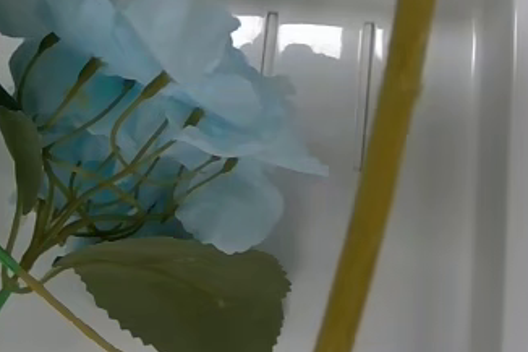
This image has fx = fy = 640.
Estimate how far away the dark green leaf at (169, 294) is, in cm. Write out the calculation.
True size ≈ 9.1 cm
Edge pixels: (80, 276), (282, 317)
Apparent size = sqrt((282 - 80)^2 + (317 - 276)^2) = 206 px
Depth = focal length * true size / apparent size = 640 * 9.1 / 206 = 28.3 cm
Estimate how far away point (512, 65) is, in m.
0.27
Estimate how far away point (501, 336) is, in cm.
25.1
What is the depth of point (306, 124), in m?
0.30
